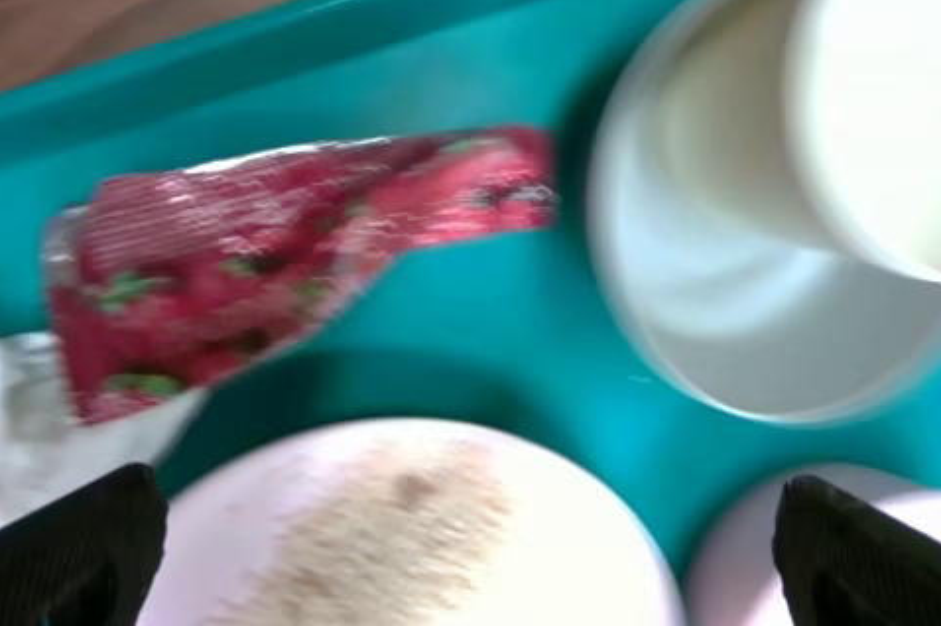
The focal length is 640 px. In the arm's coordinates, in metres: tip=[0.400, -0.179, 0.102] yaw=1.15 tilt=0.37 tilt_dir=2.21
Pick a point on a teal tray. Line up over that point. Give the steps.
Teal tray: at (491, 36)
Going straight down, the gripper lands at: (405, 337)
Offset right in the picture ~ 0.025 m
Offset up in the picture ~ 0.090 m
Picture right, in the arm's axes = (cos(yaw), sin(yaw)) = (cos(1.15), sin(1.15)) = (0.408, 0.913)
Picture up, in the arm's axes = (-sin(yaw), cos(yaw)) = (-0.913, 0.408)
Move = offset right * picture right + offset up * picture up = 0.025 * (0.408, 0.913) + 0.090 * (-0.913, 0.408) = (-0.072, 0.060) m
Goal = tip + move = (0.400, -0.179) + (-0.072, 0.060) = (0.328, -0.119) m
Length of the move = sqrt((-0.072)**2 + 0.060**2) = 0.094 m
Lined up before the move (within 0.02 m)? 0.094 >= 0.02, so no
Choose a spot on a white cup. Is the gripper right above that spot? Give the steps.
White cup: at (878, 105)
Going straight down, the gripper lands at: (405, 337)
Offset right in the picture ~ 0.081 m
Offset up in the picture ~ 0.062 m
Picture right, in the arm's axes = (cos(yaw), sin(yaw)) = (cos(1.15), sin(1.15)) = (0.408, 0.913)
Picture up, in the arm's axes = (-sin(yaw), cos(yaw)) = (-0.913, 0.408)
Move = offset right * picture right + offset up * picture up = 0.081 * (0.408, 0.913) + 0.062 * (-0.913, 0.408) = (-0.024, 0.099) m
Goal = tip + move = (0.400, -0.179) + (-0.024, 0.099) = (0.376, -0.080) m
Length of the move = sqrt((-0.024)**2 + 0.099**2) = 0.102 m
Lined up (within 0.02 m)? 0.102 >= 0.02, so no
